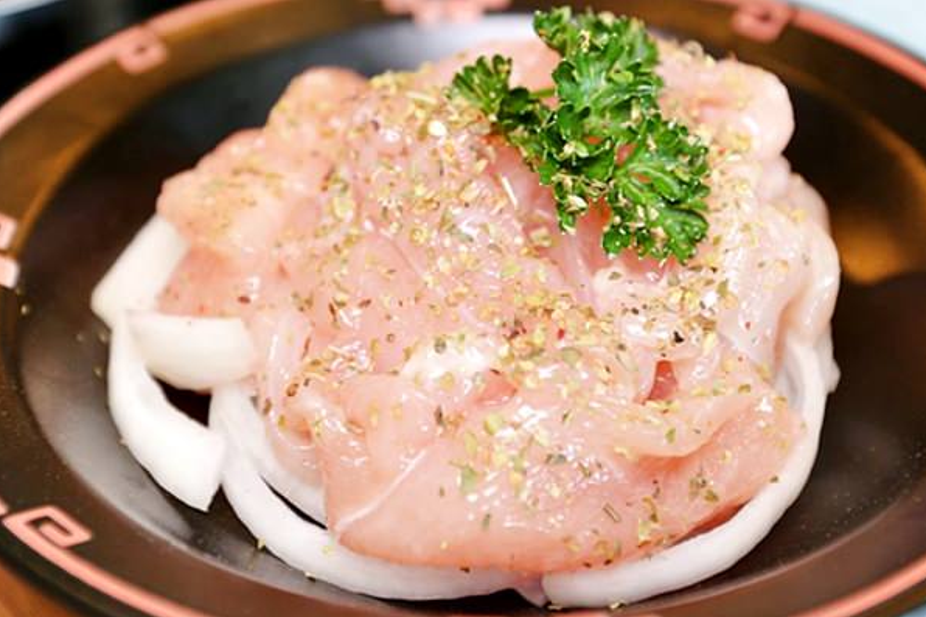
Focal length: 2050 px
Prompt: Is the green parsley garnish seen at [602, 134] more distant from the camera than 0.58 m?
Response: No.

